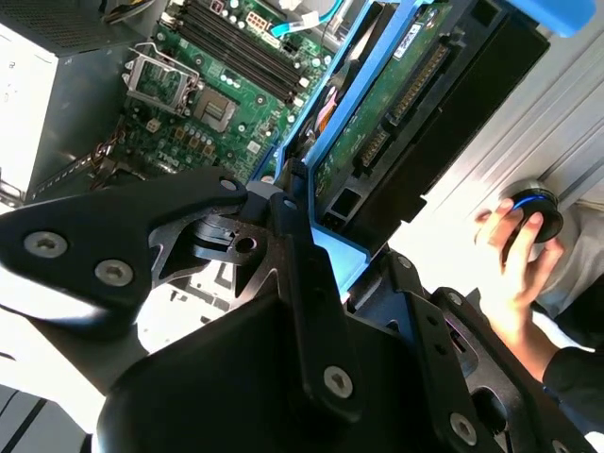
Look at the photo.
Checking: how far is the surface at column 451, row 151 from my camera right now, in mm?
about 118 mm
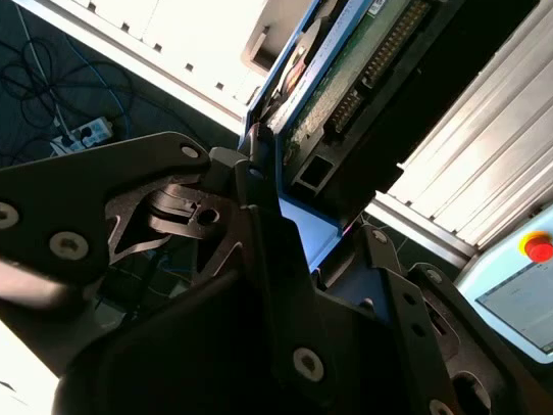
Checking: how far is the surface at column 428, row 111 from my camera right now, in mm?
about 117 mm
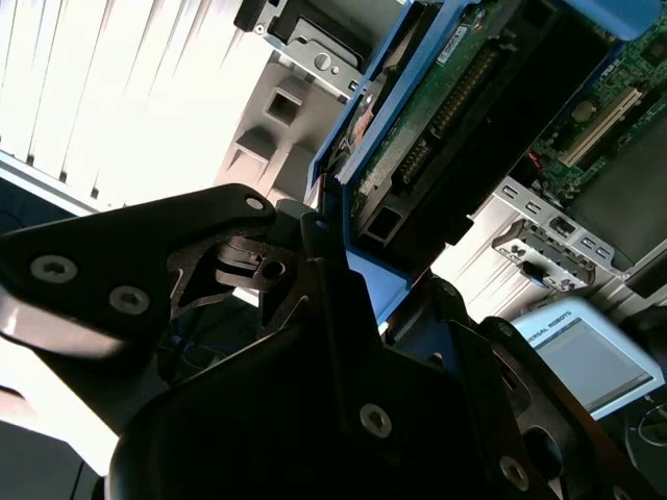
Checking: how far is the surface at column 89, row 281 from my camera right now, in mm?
about 68 mm
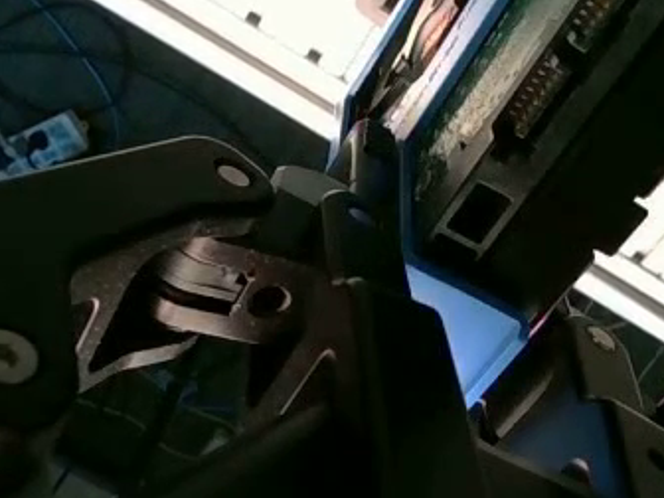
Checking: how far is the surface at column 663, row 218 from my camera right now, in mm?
about 477 mm
